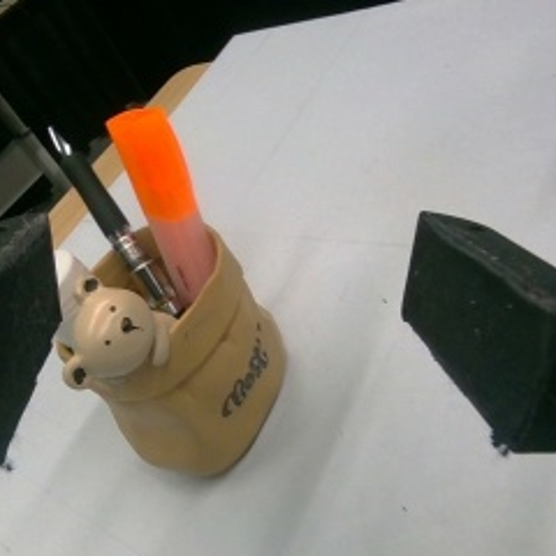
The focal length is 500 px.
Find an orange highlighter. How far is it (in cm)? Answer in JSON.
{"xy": [142, 135], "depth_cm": 17.4}
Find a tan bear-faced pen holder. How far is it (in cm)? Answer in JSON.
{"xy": [191, 404], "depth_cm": 18.2}
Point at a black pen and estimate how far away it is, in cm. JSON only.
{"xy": [112, 223], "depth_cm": 21.2}
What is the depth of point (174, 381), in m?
0.174
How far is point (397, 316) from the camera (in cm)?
22.6
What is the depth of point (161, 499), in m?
0.218
